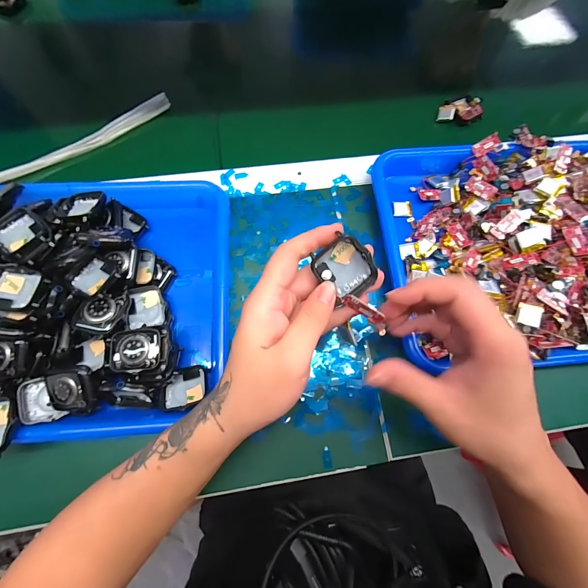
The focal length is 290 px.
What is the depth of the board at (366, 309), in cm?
19.9
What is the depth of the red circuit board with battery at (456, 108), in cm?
38.9
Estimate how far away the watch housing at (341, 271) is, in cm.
20.5
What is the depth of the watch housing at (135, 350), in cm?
25.1
